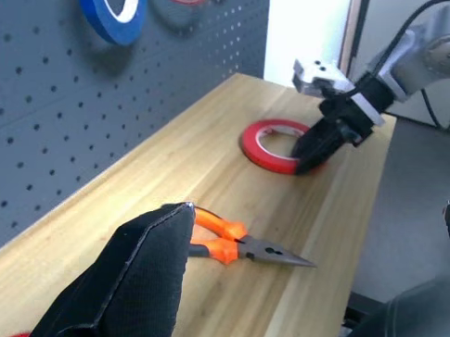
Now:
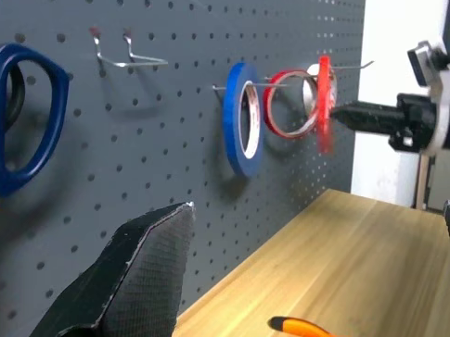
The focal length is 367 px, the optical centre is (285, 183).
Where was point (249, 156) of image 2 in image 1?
[123, 21]
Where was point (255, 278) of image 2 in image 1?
[147, 165]
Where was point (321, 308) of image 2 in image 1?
[217, 195]
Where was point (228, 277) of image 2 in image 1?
[116, 164]
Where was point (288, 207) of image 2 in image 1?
[186, 90]
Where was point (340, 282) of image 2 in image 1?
[239, 169]
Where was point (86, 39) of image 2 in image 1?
out of view
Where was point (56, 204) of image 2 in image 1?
out of view
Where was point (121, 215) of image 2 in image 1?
out of view
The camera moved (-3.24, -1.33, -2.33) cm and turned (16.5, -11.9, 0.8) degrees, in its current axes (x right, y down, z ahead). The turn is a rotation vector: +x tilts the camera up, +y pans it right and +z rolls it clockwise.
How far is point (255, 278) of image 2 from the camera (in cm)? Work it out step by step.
Same point in image 1: (147, 165)
Lens distortion: small
Corrected for the turn = (147, 165) rotated by (-16.5, 11.9, -0.8) degrees = (227, 272)
Parallax in x = 227 − 255 = -28 px
Pixels from centre = 227 − 285 = -58 px
Depth = (focal length × move right − pixels from centre × move ahead) / parallax = (367 × (-3.24) − (-58) × (-2.33)) / (-28) = (-1189.08 − 135.14) / (-28) = -1324.22 / (-28) = 47.3 cm
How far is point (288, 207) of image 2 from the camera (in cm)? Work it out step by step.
Same point in image 1: (186, 90)
Lens distortion: small
Corrected for the turn = (186, 90) rotated by (-16.5, 11.9, -0.8) degrees = (266, 200)
Parallax in x = 266 − 288 = -22 px
Pixels from centre = 266 − 285 = -19 px
Depth = (focal length × move right − pixels from centre × move ahead) / parallax = (367 × (-3.24) − (-19) × (-2.33)) / (-22) = (-1189.08 − 44.27) / (-22) = -1233.35 / (-22) = 56.1 cm
